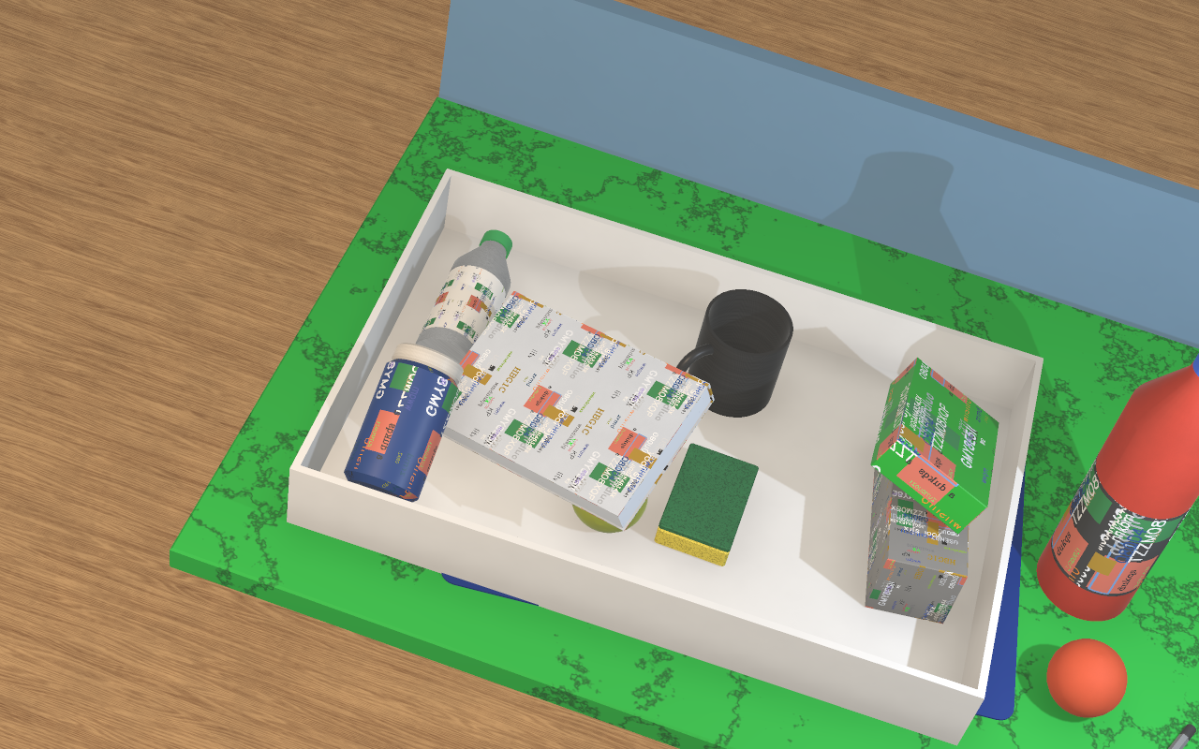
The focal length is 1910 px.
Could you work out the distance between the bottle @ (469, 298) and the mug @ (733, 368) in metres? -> The 3D distance between the bottle @ (469, 298) and the mug @ (733, 368) comes to 0.25 m.
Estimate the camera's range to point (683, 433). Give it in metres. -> The distance between the lens and point (683, 433) is 1.64 m.
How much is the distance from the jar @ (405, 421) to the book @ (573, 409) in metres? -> Measured point to point, the jar @ (405, 421) and the book @ (573, 409) are 0.15 m apart.
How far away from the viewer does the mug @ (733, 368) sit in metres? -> The camera depth at the mug @ (733, 368) is 1.75 m.
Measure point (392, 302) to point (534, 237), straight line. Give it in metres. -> The Euclidean distance from point (392, 302) to point (534, 237) measures 0.19 m.
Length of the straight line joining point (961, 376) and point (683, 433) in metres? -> As the crow flies, point (961, 376) to point (683, 433) is 0.35 m.
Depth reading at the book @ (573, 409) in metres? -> The camera depth at the book @ (573, 409) is 1.65 m.
